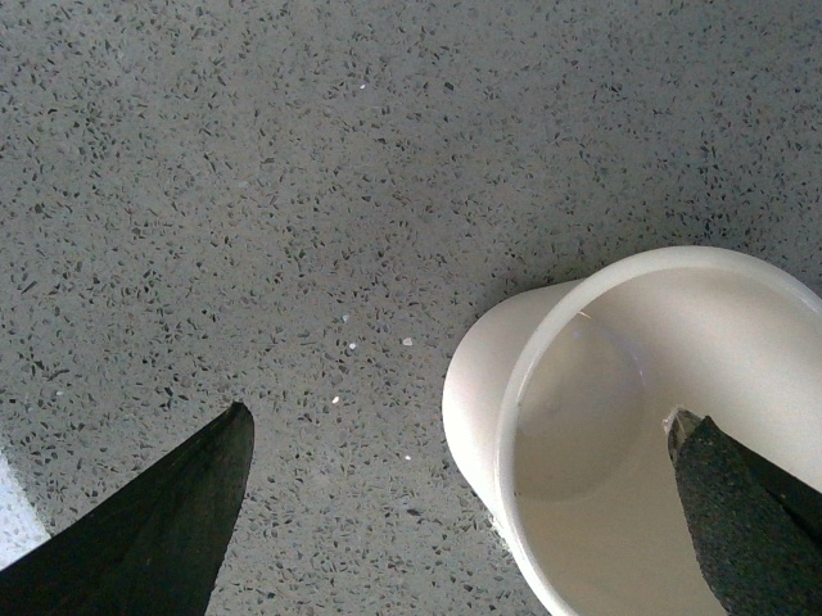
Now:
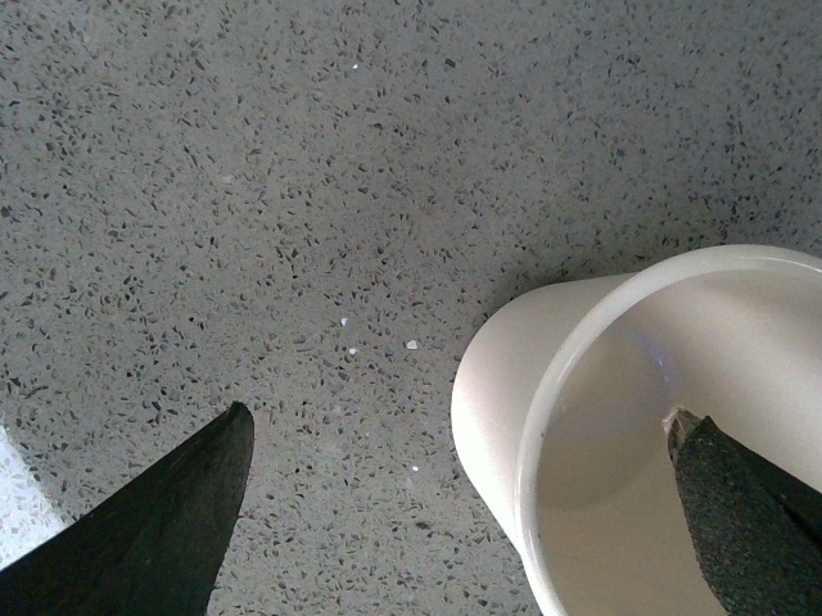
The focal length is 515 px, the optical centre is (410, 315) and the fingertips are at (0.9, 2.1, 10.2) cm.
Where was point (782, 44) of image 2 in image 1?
[752, 78]
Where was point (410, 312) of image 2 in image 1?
[406, 311]
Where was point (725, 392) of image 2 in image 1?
[696, 385]
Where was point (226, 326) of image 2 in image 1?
[236, 319]
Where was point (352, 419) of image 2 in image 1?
[350, 409]
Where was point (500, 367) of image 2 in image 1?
[485, 363]
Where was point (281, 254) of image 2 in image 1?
[290, 254]
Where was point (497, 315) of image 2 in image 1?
[486, 315]
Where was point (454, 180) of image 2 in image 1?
[450, 191]
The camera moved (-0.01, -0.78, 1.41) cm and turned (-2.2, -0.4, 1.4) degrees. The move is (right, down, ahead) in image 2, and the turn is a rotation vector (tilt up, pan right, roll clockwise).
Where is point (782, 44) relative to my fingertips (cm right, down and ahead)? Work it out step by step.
In image 1: (752, 78)
Lens distortion: small
Corrected for the turn = (752, 78) rotated by (2.2, 0.4, -1.4) degrees = (758, 44)
Disparity in x = 758 − 782 = -24 px
Pixels from centre = 758 − 410 = 348 px
Depth = (focal length × move right − pixels from centre × move ahead) ÷ disparity = (515 × (-0.01) − 348 × 1.41) ÷ (-24) = (-5.15 − 490.68) ÷ (-24) = -495.83 ÷ (-24) = 20.7 cm
Right of the camera ≈ 15.2 cm
Down from the camera ≈ -11.1 cm
From the fingertips = (right, down, depth) − fingertips = (15.2, -11.1, 20.7) − (0.9, 2.1, 10.2) = (14.3, -13.2, 10.5) cm
Would the fingertips close on that exact spot? no
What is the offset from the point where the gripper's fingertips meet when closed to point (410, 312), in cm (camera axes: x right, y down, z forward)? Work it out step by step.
In image 1: (406, 311)
Lens distortion: small
Corrected for the turn = (406, 311) rotated by (2.2, 0.4, -1.4) degrees = (409, 291)
Disparity in y = 291 − 312 = -21 px
Pixels from centre = 291 − 315 = -24 px
Depth = (focal length × move down − pixels from centre × move ahead) ÷ disparity = (515 × (-0.78) − (-24) × 1.41) ÷ (-21) = (-401.7 − (-33.84)) ÷ (-21) = -367.86 ÷ (-21) = 17.5 cm
Right of the camera = (x − centre x) × depth ÷ focal length = (410 − 410) × 17.5 ÷ 515 = 0.0 cm
Down from the camera = (y − centre y) × depth ÷ focal length = (312 − 315) × 17.5 ÷ 515 = -0.1 cm
From the fingertips = (right, down, depth) − fingertips = (0.0, -0.1, 17.5) − (0.9, 2.1, 10.2) = (-0.9, -2.2, 7.3) cm
Would the fingertips close on that exact spot? no
